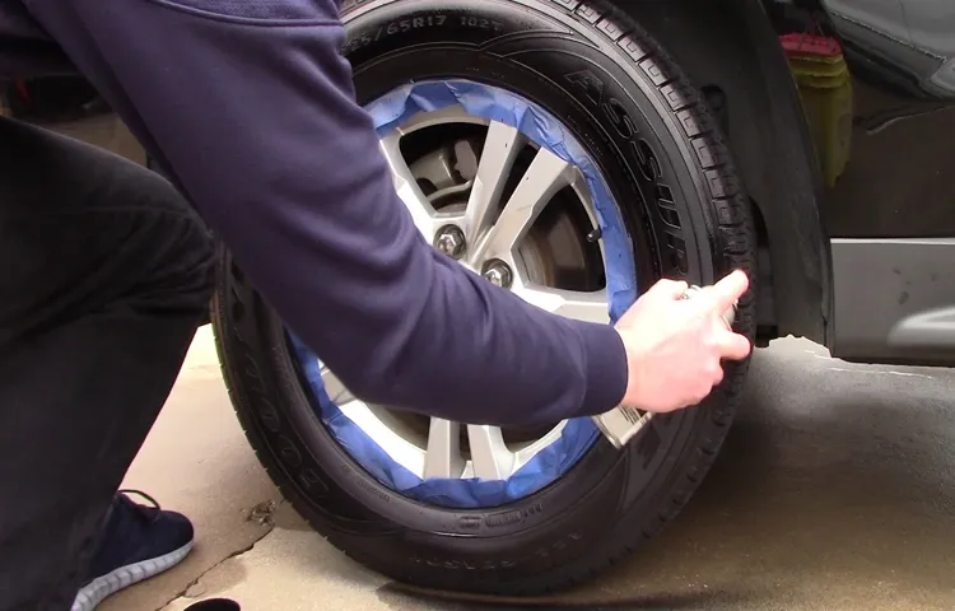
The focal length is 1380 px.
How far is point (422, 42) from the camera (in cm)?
154.3
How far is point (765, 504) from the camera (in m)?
1.831
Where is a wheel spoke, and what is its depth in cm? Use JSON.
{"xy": [490, 177], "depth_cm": 155.5}
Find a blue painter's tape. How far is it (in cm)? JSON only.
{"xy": [616, 290], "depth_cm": 153.5}
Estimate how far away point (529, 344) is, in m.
1.142
